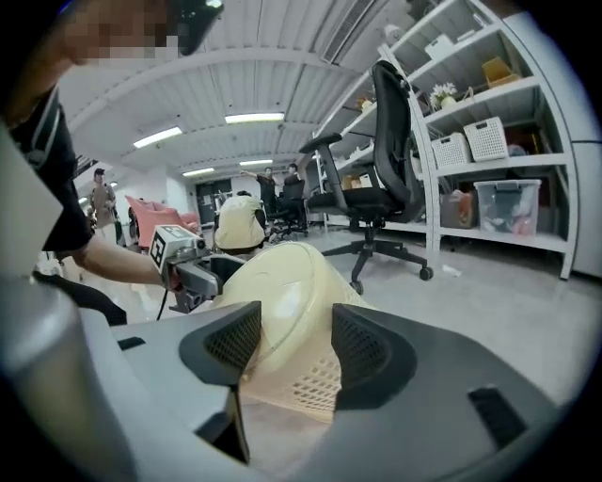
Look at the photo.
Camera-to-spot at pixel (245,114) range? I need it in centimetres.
224 centimeters.
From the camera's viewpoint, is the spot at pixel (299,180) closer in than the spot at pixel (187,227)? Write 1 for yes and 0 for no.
0
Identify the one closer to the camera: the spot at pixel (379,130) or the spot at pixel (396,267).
The spot at pixel (379,130).
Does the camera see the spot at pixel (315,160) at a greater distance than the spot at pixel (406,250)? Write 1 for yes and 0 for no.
1
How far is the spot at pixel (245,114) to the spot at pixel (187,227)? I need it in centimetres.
252 centimeters.
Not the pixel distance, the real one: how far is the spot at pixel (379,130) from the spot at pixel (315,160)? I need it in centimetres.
313 centimeters.
